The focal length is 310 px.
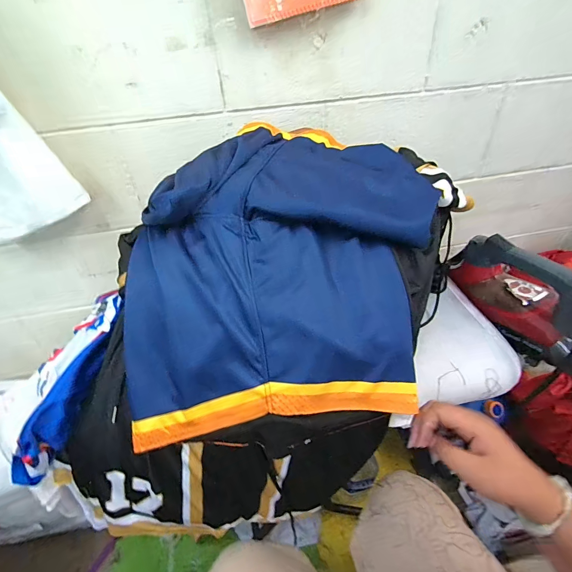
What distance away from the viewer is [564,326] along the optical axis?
0.443 metres

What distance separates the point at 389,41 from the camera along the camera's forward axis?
0.567 meters

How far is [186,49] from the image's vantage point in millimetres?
522

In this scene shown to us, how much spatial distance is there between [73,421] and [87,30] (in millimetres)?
579

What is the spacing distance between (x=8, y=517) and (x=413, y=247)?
1.088 m

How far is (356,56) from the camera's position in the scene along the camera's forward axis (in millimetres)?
573

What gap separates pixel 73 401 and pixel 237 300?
0.270 m

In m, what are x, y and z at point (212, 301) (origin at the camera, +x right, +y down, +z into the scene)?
(-0.073, 0.016, 0.313)

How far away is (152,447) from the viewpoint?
0.322 metres

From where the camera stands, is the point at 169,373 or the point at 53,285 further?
the point at 53,285

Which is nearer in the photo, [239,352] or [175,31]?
[239,352]

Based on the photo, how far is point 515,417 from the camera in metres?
0.765

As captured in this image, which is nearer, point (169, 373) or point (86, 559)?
point (169, 373)

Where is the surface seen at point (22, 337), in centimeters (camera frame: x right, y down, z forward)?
(-70.3, 13.8, 83.4)

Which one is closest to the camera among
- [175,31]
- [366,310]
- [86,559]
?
[366,310]

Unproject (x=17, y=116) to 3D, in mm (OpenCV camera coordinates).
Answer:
(-437, -276, 509)

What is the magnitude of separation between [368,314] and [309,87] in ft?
1.595

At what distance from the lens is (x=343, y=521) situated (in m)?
0.881

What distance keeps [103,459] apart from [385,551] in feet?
1.408

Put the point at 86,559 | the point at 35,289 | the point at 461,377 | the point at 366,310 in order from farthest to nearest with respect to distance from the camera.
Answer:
the point at 86,559 → the point at 35,289 → the point at 461,377 → the point at 366,310

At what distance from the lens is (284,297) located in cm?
32.5

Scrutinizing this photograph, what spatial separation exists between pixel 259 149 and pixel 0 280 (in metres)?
0.745

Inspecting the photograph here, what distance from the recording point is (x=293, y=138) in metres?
0.419
